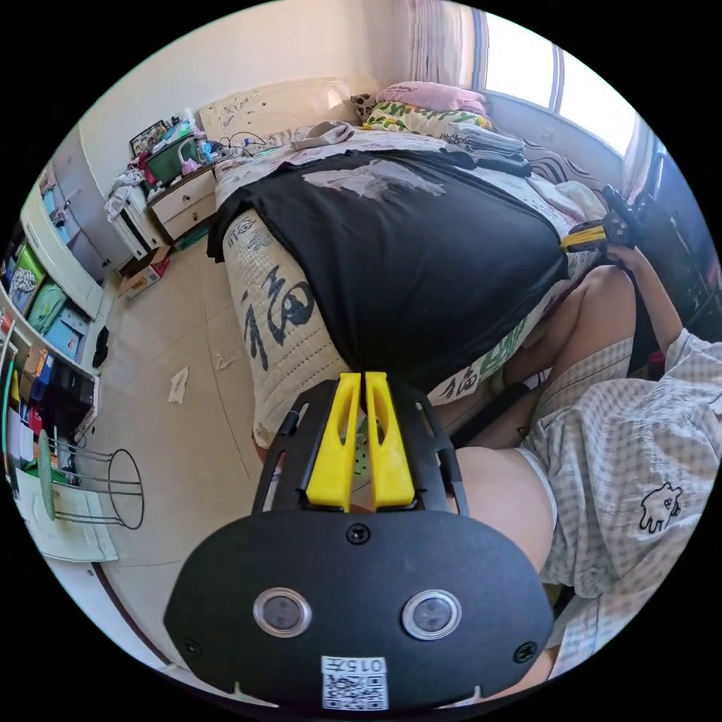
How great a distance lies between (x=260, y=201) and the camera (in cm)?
28.6

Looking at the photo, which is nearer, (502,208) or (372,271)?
(372,271)

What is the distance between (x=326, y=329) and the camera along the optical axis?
165 millimetres

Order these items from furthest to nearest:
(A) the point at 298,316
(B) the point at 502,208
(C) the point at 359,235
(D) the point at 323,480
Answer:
(B) the point at 502,208
(C) the point at 359,235
(A) the point at 298,316
(D) the point at 323,480

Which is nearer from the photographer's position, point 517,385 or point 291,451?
point 291,451

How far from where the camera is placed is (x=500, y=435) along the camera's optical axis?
0.46 meters

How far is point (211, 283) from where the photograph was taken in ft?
2.96

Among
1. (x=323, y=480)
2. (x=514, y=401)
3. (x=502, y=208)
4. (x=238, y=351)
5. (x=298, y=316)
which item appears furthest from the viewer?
(x=238, y=351)

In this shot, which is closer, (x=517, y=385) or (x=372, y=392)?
(x=372, y=392)

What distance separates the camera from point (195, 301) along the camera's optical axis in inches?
33.86

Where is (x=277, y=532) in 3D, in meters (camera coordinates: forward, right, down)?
(0.044, -0.024, 0.044)

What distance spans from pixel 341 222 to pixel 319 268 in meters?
0.10

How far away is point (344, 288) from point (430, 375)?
10.7 centimetres

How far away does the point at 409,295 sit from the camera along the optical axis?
17.6cm

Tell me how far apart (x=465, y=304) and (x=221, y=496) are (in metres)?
0.83

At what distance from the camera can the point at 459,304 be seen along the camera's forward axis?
7.41 inches

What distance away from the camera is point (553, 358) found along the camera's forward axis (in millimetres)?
439

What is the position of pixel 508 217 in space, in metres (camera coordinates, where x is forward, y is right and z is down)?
(0.276, 0.269, -0.281)

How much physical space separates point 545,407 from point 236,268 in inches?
25.49

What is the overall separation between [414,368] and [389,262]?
0.10m

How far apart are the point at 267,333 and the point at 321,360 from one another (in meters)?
0.06

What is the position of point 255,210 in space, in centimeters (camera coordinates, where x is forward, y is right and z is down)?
(28.4, -19.7, -28.3)

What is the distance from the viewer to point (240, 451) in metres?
0.59
